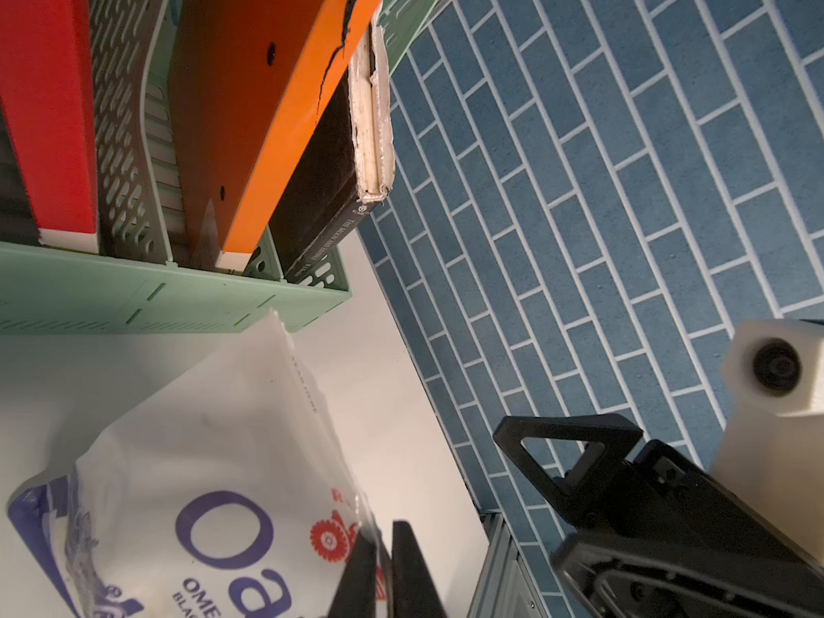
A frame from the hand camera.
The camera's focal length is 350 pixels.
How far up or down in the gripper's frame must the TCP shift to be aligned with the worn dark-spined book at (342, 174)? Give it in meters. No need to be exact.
up 0.07
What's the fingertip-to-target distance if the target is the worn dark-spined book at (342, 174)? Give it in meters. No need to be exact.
0.15
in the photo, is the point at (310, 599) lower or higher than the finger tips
lower
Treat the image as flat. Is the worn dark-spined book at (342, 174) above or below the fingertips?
above
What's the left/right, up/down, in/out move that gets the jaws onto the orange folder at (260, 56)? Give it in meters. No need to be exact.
left 0.06 / up 0.12 / forward 0.13
